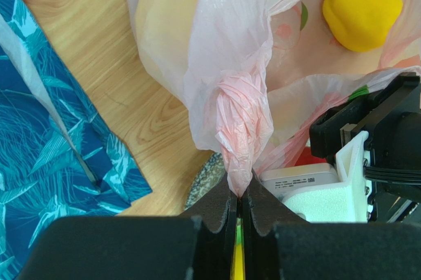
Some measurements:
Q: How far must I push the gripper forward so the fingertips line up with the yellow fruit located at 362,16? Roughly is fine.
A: Approx. 24 cm.
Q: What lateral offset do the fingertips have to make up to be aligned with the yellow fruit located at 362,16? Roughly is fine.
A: Right: 15 cm.
